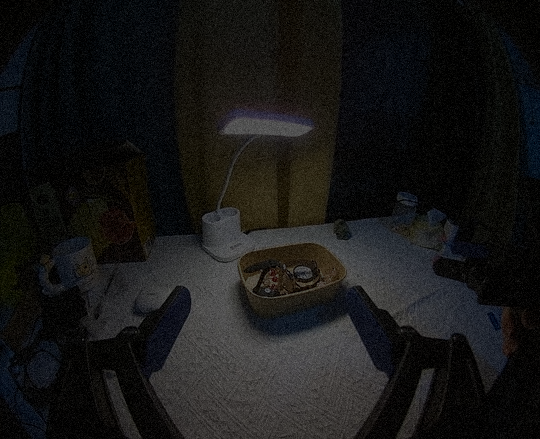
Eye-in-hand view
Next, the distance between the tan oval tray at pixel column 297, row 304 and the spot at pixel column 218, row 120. ~14.6 in
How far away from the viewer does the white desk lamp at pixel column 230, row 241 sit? ~17.9 in
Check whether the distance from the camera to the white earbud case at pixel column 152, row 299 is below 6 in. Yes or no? no
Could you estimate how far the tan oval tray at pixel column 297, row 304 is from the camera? ~11.2 in
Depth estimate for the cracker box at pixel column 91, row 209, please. ~11.8 in
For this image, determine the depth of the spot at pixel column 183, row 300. ~4.0 in
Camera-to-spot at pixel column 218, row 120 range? ~14.7 in
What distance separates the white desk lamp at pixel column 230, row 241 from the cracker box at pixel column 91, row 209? ~12.4 in
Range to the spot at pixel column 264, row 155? ~17.7 in
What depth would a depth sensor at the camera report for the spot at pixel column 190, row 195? ~19.3 in
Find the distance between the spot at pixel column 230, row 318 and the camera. ~11.4 in
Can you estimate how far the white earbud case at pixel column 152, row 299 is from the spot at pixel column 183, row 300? ~9.2 in
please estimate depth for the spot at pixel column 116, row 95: ~12.0 in
